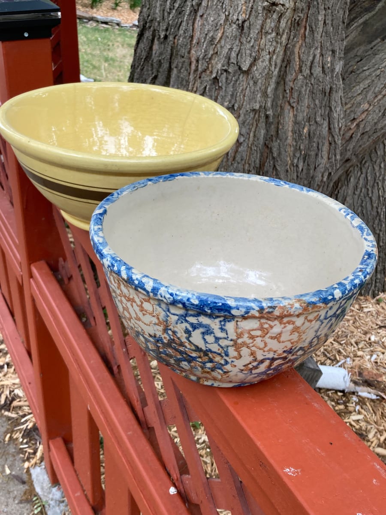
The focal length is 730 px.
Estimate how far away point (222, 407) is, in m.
0.639
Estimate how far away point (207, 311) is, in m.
0.571
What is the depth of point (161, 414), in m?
0.836
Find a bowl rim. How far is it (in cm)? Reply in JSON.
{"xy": [233, 301], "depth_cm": 56.8}
